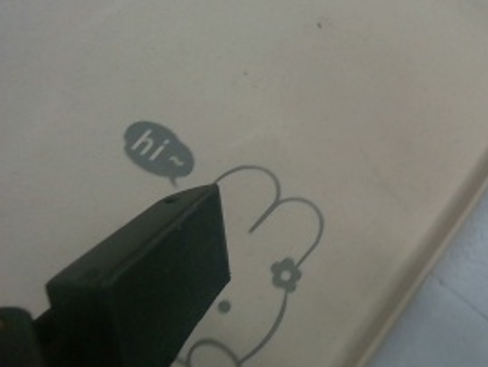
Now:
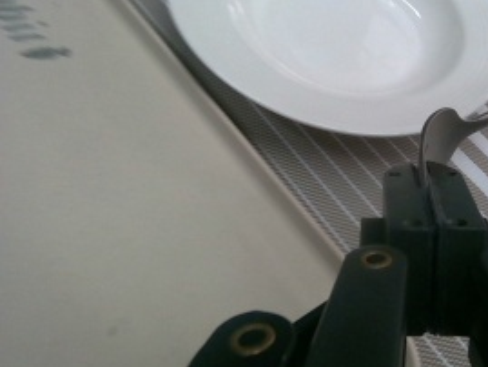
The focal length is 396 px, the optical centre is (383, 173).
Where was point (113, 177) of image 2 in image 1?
out of view
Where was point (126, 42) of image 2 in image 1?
out of view
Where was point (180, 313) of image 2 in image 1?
[367, 13]
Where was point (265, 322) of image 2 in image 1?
on the gripper
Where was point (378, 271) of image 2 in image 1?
on the gripper
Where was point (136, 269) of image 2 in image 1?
out of view
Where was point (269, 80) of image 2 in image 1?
out of view
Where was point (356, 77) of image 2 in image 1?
out of view
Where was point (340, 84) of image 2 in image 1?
out of view
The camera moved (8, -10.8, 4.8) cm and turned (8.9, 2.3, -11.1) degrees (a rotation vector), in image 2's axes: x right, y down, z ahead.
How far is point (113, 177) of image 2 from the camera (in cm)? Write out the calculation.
Match in image 1: out of view, so can't triangulate
Estimated depth ≈ 18.0 cm
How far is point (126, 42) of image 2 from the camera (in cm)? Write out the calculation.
Match in image 1: out of view, so can't triangulate
Estimated depth ≈ 21.5 cm
